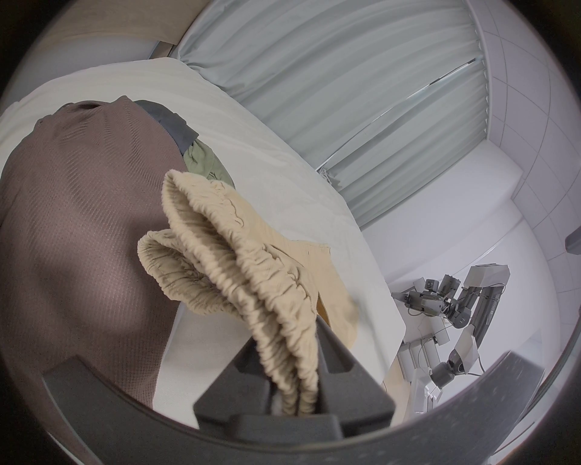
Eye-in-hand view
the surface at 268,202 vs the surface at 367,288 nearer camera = surface at 268,202
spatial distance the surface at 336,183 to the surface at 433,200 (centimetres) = 147.5
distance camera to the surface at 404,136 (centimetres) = 114.3
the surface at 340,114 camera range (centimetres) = 100.2
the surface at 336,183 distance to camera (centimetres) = 157.7
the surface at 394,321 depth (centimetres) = 74.5
